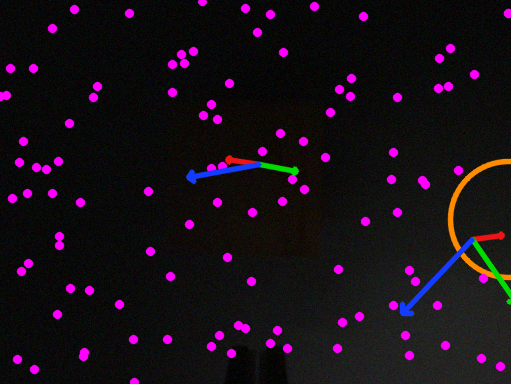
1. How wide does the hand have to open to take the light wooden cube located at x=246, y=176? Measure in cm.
Width-wise, the light wooden cube located at x=246, y=176 comes in at 4 cm.
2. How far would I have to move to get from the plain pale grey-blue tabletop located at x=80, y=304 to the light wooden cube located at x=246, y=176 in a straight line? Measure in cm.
As the crow flies, the plain pale grey-blue tabletop located at x=80, y=304 to the light wooden cube located at x=246, y=176 is 9 cm.
